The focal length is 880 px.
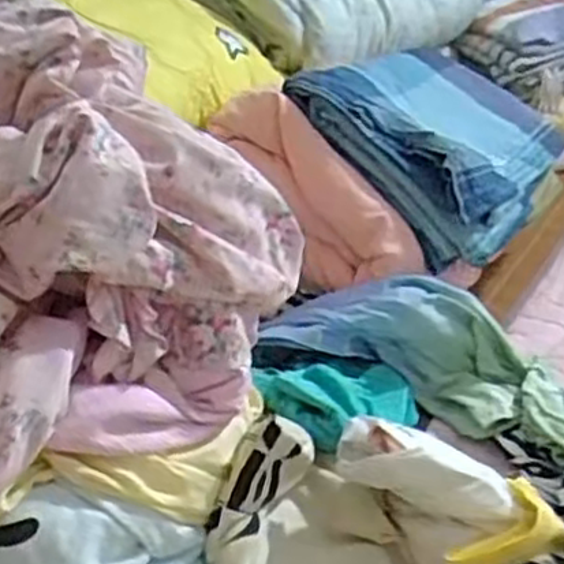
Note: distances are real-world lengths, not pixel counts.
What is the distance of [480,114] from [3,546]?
833 mm

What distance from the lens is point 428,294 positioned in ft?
2.980

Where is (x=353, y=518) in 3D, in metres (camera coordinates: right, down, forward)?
(0.058, 0.193, 0.731)

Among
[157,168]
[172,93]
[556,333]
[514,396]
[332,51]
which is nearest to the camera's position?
[157,168]

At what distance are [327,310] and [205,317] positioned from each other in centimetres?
26.5

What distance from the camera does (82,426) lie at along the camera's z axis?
0.589m

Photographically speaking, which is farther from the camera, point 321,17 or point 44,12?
point 321,17

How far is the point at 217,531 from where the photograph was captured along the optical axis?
0.652m

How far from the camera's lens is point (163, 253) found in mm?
611

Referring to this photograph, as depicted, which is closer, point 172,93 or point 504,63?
point 172,93

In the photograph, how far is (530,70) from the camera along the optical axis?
4.948ft

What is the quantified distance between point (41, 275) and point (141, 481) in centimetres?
16.1

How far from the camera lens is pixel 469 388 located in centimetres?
90.3

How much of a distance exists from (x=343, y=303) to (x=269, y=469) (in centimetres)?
26.8

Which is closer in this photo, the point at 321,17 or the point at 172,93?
the point at 172,93

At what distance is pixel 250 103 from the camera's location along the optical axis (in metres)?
0.959

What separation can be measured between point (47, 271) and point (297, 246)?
24.2 cm

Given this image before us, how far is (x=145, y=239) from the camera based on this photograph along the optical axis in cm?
58.5

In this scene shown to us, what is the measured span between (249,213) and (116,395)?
0.168 metres

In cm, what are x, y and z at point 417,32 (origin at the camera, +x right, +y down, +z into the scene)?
(21.7, -40.3, 141.3)

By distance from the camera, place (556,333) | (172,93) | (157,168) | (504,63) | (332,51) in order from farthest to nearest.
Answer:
(504,63)
(332,51)
(556,333)
(172,93)
(157,168)

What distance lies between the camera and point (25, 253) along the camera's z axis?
0.569m

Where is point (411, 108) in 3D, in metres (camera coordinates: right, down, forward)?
(0.153, -0.205, 1.037)
